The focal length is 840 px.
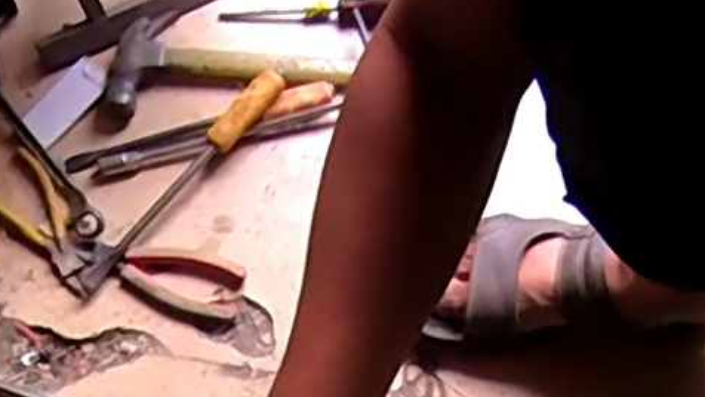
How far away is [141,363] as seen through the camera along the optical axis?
28.17 inches

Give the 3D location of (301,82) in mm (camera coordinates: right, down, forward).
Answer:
(-51, -115, 828)

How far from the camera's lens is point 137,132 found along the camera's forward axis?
2.667 ft

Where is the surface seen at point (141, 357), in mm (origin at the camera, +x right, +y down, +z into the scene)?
(-180, 136, 718)

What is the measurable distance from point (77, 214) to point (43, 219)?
0.141 feet

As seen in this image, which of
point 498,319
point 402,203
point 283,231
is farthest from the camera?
point 283,231

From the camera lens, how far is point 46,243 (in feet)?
2.46

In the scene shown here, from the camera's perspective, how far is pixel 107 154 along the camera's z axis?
2.613 ft

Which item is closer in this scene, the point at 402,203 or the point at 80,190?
the point at 402,203

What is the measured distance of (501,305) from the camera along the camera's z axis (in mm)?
687

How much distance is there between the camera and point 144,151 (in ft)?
2.63

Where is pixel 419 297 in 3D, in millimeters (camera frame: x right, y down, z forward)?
(36, 52, 442)

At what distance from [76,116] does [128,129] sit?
0.173 feet

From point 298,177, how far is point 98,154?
0.19 meters

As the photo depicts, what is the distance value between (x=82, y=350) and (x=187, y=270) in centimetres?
11.0

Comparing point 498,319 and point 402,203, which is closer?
point 402,203

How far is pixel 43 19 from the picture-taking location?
2.881 ft

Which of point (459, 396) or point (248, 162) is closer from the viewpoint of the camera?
point (459, 396)

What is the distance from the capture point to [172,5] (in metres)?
0.87

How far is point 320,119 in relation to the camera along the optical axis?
826 mm

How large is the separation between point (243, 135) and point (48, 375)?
0.27 metres

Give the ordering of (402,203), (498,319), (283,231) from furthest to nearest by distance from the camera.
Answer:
(283,231) > (498,319) > (402,203)

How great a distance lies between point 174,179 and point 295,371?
1.309ft
